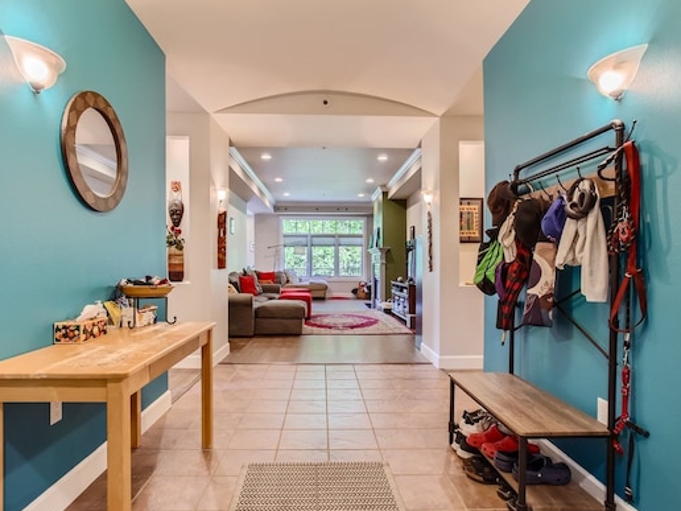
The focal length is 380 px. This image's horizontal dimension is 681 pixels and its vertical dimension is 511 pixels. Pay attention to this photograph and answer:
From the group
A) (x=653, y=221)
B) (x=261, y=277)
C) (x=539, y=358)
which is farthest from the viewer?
(x=261, y=277)

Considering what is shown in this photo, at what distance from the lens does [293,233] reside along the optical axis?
39.9 ft

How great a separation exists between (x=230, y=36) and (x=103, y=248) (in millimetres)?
1776

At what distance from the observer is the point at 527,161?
7.58ft

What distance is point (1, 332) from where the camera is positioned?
141 centimetres

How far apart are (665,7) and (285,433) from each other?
2848 mm

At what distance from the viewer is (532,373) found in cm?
229

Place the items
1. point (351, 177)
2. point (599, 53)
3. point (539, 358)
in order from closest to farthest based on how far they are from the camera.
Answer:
point (599, 53) < point (539, 358) < point (351, 177)

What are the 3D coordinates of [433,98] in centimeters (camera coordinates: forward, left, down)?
(374, -90, -152)

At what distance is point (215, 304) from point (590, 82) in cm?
379

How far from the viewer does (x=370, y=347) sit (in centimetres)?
506

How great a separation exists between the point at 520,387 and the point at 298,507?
1318mm

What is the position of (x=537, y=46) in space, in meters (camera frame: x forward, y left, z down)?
(2.27, -1.15, -1.22)

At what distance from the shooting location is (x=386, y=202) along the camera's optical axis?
9.10 m

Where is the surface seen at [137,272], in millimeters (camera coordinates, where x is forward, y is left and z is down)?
(2499, 1349, 115)

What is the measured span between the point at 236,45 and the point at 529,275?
2.62 meters

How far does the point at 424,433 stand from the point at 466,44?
110 inches

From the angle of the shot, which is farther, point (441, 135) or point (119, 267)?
point (441, 135)

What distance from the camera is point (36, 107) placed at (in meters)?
1.58

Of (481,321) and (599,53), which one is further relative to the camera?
(481,321)

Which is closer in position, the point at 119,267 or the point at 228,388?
the point at 119,267

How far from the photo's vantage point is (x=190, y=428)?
8.58 feet

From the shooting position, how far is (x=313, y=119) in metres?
4.06
